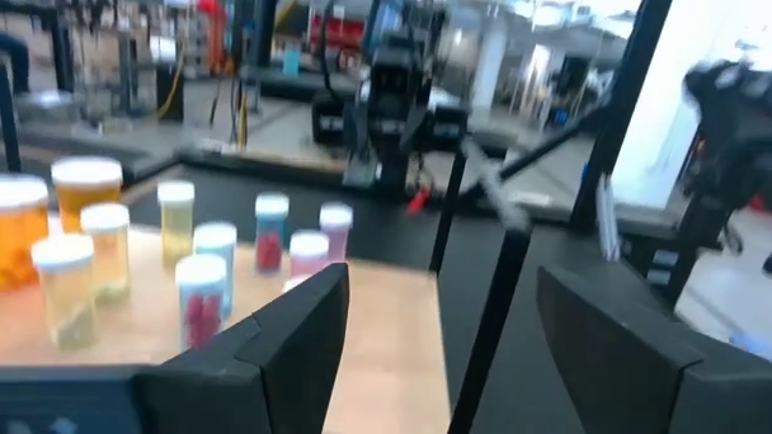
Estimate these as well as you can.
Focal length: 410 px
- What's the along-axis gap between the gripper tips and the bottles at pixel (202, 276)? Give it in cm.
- 10.8 cm
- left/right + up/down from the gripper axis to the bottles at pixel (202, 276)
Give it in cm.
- left 12.6 cm / down 5.9 cm
